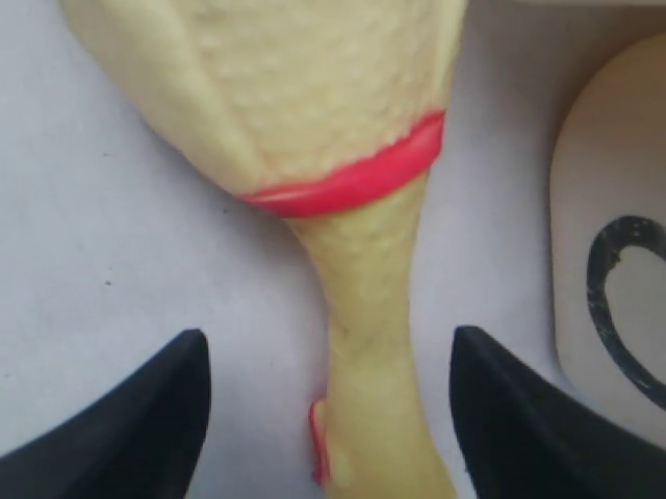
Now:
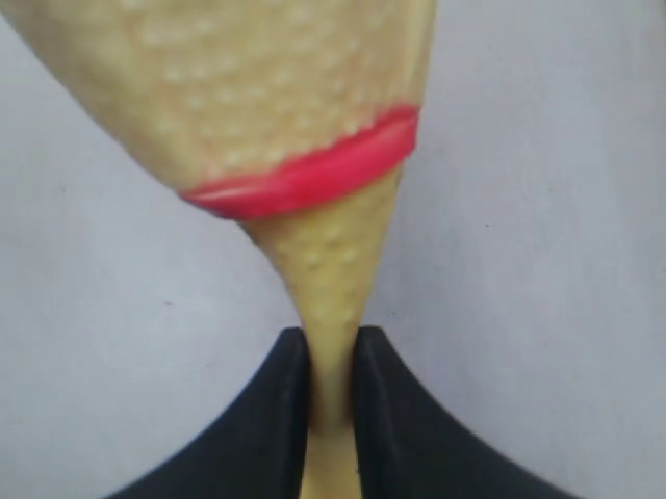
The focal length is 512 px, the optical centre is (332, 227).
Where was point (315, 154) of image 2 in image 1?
moved
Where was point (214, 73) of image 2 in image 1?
moved
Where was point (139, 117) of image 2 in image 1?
moved
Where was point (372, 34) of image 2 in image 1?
moved
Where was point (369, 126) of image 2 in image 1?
moved
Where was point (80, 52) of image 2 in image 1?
moved
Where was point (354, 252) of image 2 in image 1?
moved
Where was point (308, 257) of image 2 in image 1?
moved
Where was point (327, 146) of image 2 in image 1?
moved
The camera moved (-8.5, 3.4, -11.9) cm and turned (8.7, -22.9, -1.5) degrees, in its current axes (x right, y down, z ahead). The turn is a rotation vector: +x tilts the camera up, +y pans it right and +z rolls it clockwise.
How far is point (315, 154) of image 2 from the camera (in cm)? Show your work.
Same point in image 1: it moved, so can't triangulate
Depth ≈ 7.7 cm
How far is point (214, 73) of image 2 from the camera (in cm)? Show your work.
Same point in image 1: it moved, so can't triangulate
Depth ≈ 7.0 cm
